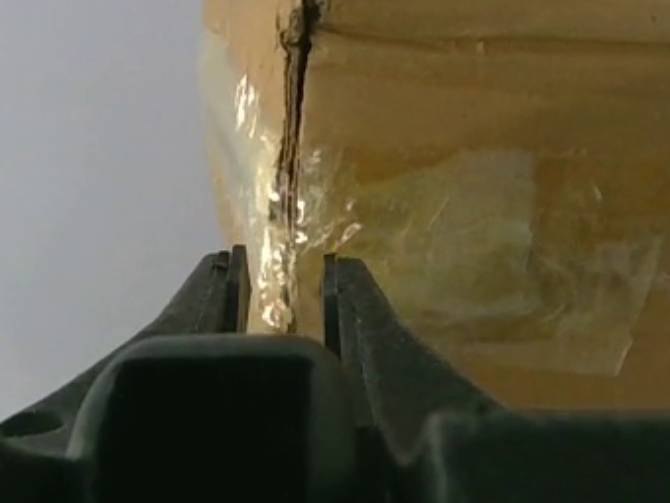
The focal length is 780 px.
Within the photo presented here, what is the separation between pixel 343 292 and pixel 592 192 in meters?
0.097

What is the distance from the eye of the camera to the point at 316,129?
0.611ft

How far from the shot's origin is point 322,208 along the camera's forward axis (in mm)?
197

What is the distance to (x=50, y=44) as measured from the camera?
787 millimetres

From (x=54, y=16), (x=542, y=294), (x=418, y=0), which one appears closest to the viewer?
(x=418, y=0)

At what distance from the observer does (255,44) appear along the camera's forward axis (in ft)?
0.739

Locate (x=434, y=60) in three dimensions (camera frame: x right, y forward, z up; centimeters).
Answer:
(2.3, 17.9, 4.5)

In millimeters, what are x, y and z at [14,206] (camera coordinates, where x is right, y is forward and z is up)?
(-330, 788, 47)

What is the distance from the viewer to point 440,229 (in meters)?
0.197

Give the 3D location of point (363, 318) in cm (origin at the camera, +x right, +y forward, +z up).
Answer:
(0.4, 11.6, -1.0)

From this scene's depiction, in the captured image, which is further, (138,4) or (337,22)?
(138,4)

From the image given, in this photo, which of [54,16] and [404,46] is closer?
[404,46]

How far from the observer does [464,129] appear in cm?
18.5

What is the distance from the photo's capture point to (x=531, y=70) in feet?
0.597

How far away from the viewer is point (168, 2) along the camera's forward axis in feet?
2.656

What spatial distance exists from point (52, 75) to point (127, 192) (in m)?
0.144

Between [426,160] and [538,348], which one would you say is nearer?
[426,160]

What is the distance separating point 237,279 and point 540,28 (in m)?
0.100

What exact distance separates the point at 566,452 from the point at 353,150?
15.5 cm

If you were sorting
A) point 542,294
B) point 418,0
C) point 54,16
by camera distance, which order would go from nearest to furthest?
point 418,0
point 542,294
point 54,16

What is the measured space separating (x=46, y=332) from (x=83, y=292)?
0.054 metres

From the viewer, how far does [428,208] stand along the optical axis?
7.67 inches

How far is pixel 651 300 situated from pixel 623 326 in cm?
1.0
